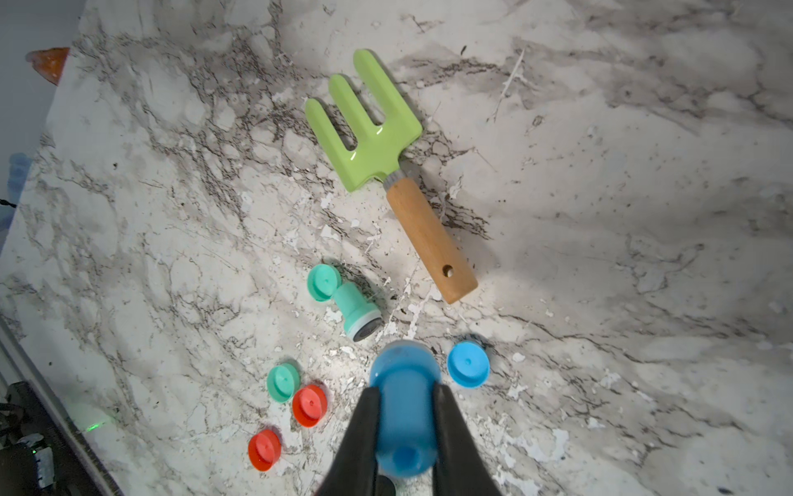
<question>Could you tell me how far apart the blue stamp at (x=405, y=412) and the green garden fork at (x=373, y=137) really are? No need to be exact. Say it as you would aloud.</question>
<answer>One hundred seventy-four millimetres</answer>
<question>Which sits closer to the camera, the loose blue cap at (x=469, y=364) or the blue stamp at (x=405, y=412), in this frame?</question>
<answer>The blue stamp</answer>
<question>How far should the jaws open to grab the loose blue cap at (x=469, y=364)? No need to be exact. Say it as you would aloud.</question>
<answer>Twenty-seven millimetres</answer>
